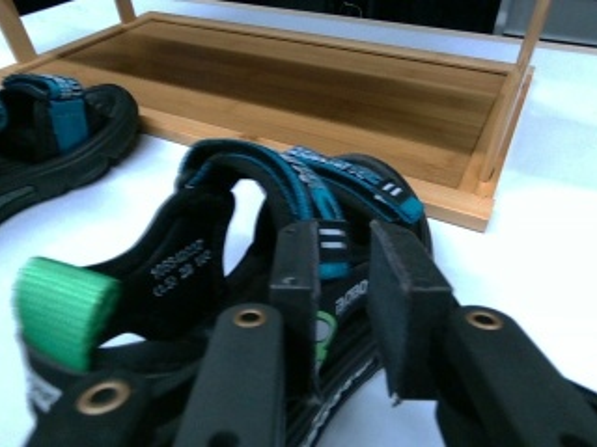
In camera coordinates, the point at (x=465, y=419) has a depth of 6.3 cm.
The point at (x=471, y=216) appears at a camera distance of 21.9 cm.
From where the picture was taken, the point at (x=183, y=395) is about 6.4 cm away.
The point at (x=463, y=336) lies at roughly 6.3 cm from the camera.
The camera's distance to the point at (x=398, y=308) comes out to 7.6 cm.
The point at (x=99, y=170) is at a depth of 26.8 cm.
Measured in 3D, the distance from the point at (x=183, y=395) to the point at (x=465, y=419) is 4.5 cm.
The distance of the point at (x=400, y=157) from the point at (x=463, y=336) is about 21.8 cm.
